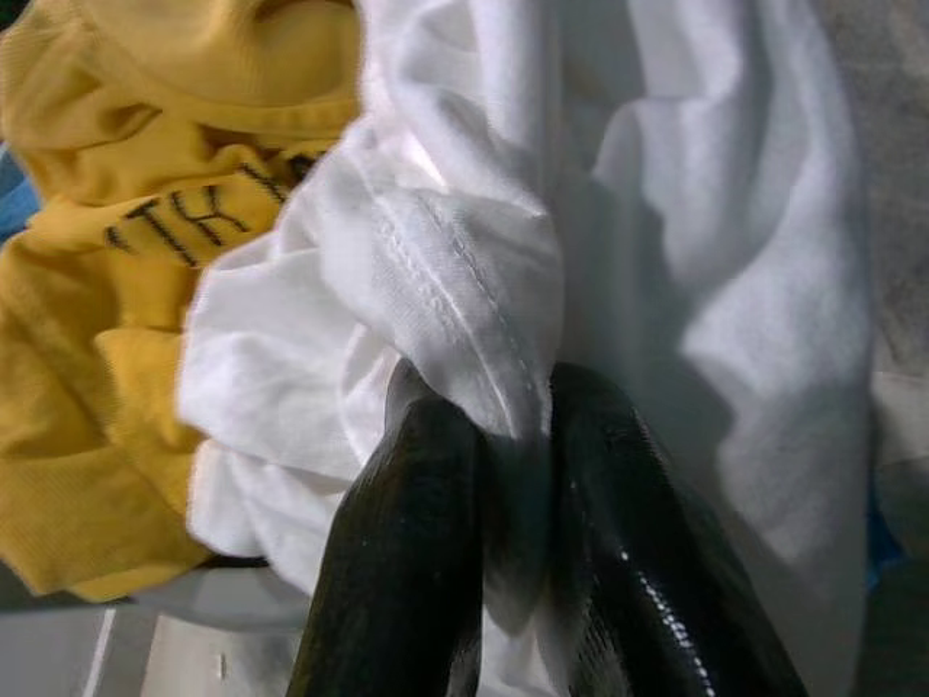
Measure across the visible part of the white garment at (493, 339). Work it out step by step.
Real size ≈ 14.8 cm
Edge pixels: (189, 331), (868, 350)
Size in the image = √((868 − 189)² + (350 − 331)²) = 679 px
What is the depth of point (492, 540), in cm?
7.3
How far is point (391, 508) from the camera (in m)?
0.061
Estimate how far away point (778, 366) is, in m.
0.097
